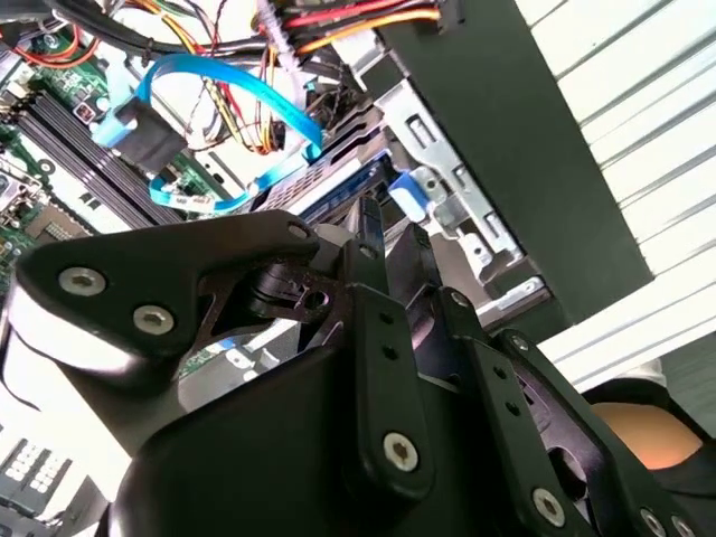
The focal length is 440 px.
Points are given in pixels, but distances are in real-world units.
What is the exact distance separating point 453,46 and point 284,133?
0.181 metres

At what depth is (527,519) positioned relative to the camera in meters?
0.064

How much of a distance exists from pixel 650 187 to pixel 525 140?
0.850ft

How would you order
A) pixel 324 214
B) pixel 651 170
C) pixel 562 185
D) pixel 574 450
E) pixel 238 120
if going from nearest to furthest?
pixel 574 450
pixel 562 185
pixel 324 214
pixel 238 120
pixel 651 170

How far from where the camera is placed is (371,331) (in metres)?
0.088

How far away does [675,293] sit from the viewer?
384 mm

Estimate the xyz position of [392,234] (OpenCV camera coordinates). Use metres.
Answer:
(0.015, -0.013, 0.184)

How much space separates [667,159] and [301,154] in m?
0.277

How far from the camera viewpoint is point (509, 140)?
0.471ft

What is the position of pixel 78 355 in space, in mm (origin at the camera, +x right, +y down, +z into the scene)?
(-41, 13, 64)

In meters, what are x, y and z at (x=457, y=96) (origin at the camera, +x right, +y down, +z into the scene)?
(0.031, -0.052, 0.136)

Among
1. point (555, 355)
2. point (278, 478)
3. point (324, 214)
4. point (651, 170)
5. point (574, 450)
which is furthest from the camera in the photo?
point (555, 355)

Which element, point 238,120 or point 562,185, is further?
point 238,120

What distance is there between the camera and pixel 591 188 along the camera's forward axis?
15.2 cm

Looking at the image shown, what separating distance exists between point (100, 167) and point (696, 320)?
50.6 centimetres

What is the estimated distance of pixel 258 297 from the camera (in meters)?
0.111

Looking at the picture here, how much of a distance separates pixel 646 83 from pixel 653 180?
7.5cm

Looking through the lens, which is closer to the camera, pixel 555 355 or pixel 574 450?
pixel 574 450

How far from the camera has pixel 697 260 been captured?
368 millimetres

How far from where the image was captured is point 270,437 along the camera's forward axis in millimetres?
65

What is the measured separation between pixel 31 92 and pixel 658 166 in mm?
430

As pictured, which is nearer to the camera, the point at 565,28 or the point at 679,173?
the point at 565,28

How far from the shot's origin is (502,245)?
0.167 meters
